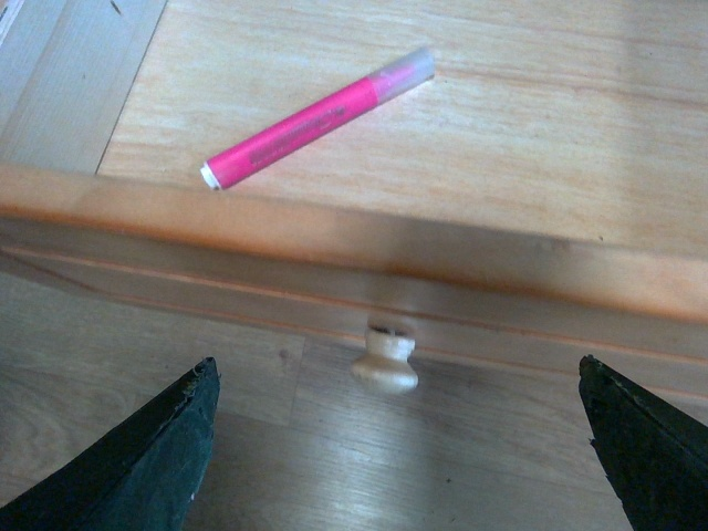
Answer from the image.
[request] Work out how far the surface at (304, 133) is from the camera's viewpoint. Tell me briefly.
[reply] Seen from the camera, the surface at (304, 133) lies at a depth of 8.5 inches.
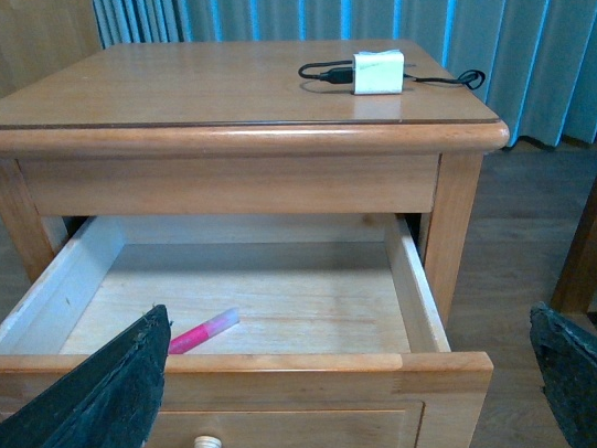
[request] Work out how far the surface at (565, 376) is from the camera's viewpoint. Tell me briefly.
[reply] Seen from the camera, the surface at (565, 376) lies at a depth of 3.4 inches.
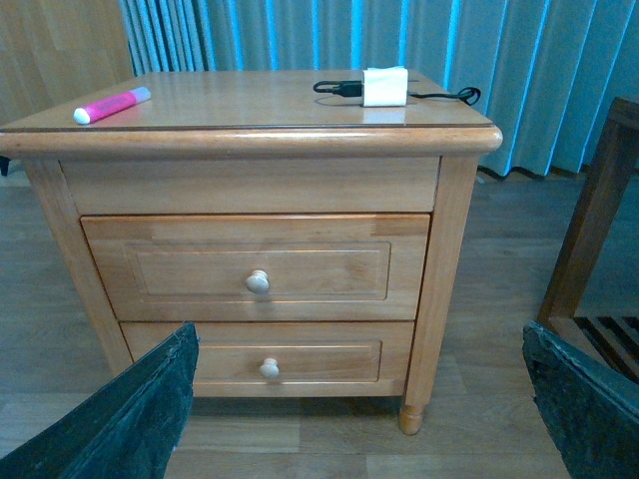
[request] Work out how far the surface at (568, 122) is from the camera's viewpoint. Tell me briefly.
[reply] Seen from the camera, the surface at (568, 122) lies at a depth of 64.3 inches.
